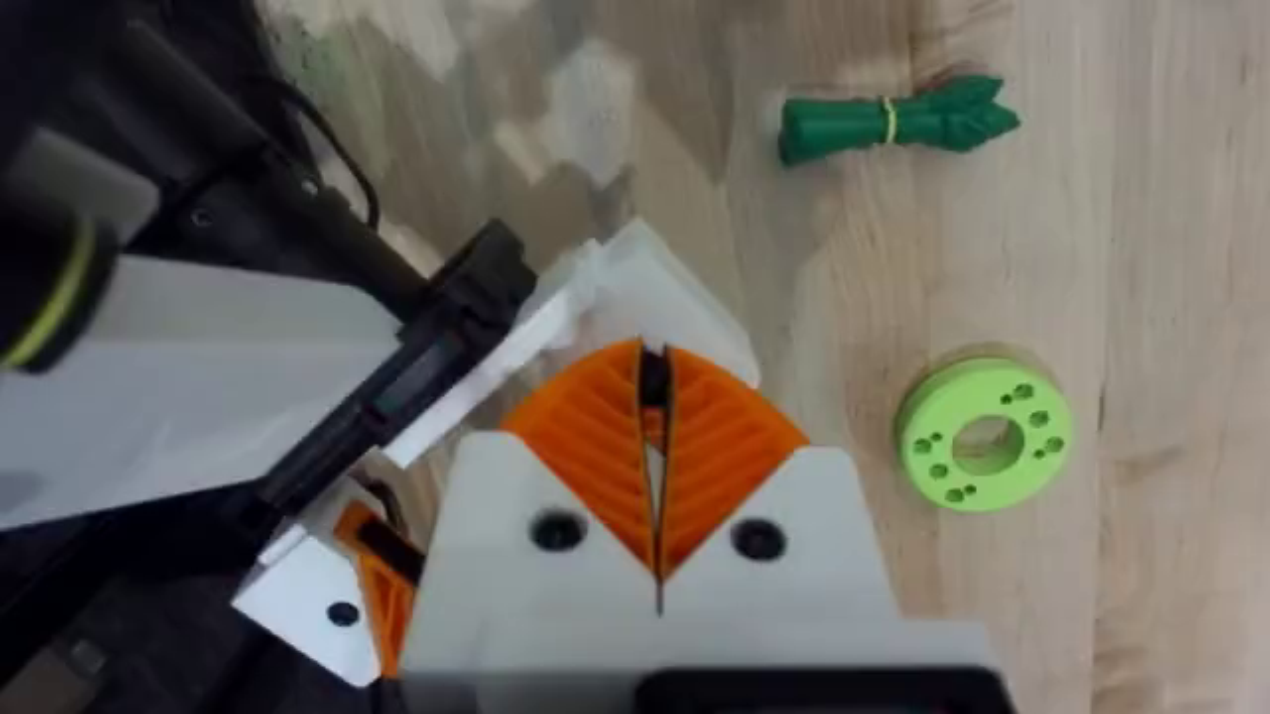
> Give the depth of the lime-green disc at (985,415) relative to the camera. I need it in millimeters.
~377 millimeters
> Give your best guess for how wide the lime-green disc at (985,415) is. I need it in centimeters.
~8.6 centimeters
